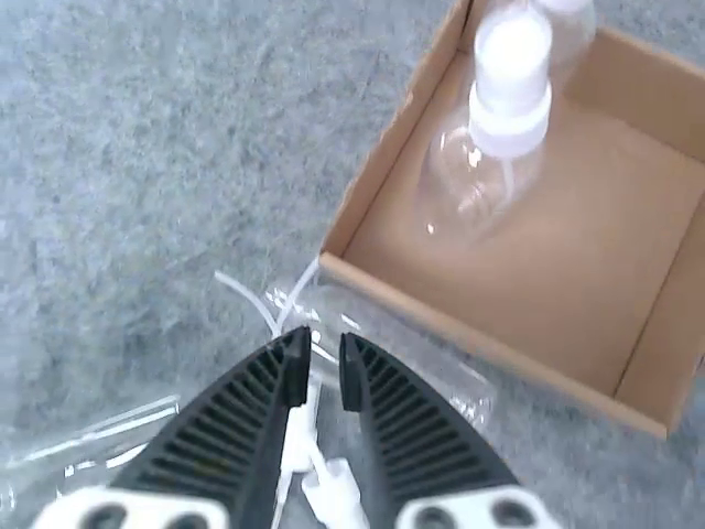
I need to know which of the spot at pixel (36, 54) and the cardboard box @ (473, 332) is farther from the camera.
The farther one is the spot at pixel (36, 54).
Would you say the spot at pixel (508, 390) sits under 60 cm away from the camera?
yep
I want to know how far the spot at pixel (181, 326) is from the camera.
It's roughly 26.2 cm from the lens.
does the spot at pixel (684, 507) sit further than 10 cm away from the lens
yep
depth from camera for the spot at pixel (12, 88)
30.0 cm or so.
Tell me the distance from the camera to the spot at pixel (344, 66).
It's about 30.2 cm away.
